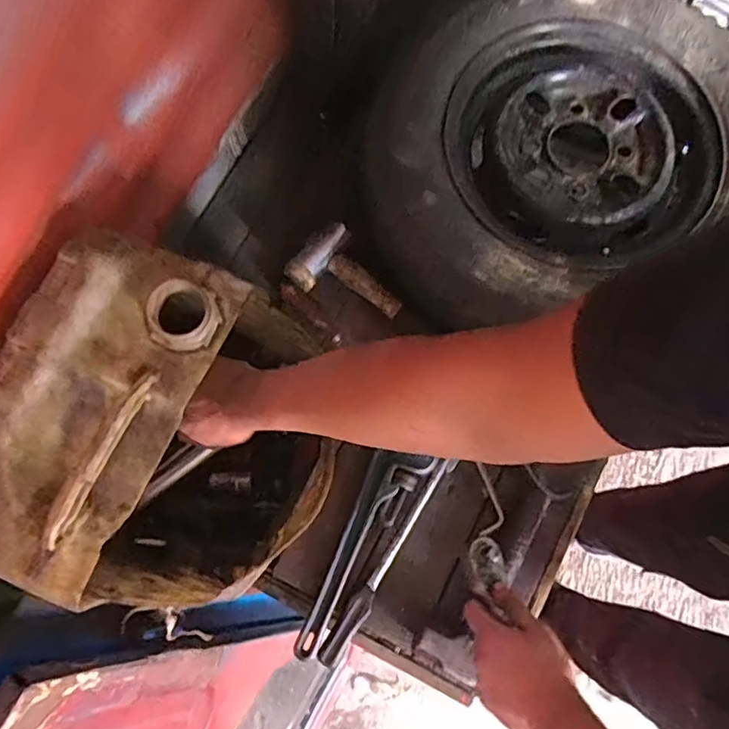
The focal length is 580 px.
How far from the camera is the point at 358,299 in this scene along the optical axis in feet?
2.50

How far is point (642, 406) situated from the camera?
26.1cm

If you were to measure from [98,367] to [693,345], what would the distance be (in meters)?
0.42

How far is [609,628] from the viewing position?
0.98m

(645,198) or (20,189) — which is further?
(645,198)

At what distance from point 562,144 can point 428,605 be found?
2.161 ft

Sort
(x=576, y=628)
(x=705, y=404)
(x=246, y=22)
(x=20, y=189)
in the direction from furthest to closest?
(x=576, y=628) → (x=246, y=22) → (x=20, y=189) → (x=705, y=404)

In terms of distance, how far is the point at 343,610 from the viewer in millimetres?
692

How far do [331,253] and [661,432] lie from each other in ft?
1.84

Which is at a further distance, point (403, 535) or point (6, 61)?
point (403, 535)

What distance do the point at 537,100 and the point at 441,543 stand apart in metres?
0.55

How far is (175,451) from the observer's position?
624 millimetres

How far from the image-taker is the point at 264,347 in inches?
27.41

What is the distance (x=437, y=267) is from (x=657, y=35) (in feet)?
1.34

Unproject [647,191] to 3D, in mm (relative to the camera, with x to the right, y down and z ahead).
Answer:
(336, -205, 692)

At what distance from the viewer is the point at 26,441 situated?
449mm

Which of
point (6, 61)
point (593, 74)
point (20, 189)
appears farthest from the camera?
point (593, 74)

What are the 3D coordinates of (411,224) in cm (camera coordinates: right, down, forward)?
(5.4, -16.1, 67.0)

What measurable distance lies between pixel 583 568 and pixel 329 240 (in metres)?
1.01

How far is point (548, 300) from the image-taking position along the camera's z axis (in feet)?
2.11

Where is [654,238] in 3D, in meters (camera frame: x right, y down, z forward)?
(0.360, -0.156, 0.723)

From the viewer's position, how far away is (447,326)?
69.9 cm

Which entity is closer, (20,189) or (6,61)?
(6,61)
